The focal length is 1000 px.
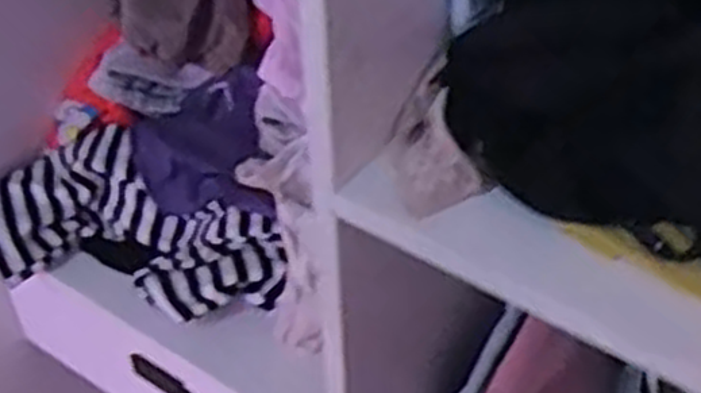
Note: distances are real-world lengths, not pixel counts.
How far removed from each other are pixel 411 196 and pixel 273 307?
32.9 cm

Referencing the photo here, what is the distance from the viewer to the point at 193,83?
0.890 meters

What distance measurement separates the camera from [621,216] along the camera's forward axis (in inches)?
19.65

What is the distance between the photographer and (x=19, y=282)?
0.875 meters

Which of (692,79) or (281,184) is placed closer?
(692,79)

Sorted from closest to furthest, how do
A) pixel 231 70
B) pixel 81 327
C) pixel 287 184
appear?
pixel 287 184 → pixel 231 70 → pixel 81 327

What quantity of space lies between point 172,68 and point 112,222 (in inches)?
5.72

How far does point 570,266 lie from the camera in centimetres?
51.0

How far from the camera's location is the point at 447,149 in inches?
20.93

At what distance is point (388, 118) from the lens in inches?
21.88

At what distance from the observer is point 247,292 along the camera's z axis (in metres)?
0.818

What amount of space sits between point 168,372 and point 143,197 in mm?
154

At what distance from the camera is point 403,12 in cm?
52.9

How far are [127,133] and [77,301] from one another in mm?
155

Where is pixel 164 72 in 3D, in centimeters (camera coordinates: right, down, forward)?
(-16.0, -10.8, 87.6)

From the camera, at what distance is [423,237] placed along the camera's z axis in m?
0.540

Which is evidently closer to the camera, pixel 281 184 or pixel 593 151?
pixel 593 151

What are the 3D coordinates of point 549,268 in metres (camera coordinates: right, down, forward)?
(0.103, 0.037, 0.513)

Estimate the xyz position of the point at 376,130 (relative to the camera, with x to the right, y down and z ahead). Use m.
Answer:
(0.014, -0.037, 0.553)

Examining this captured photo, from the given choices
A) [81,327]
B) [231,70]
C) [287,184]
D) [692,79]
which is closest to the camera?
[692,79]

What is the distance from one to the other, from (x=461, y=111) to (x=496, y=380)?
0.834ft

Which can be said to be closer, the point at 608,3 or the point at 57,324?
the point at 608,3

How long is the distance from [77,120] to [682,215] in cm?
60.2
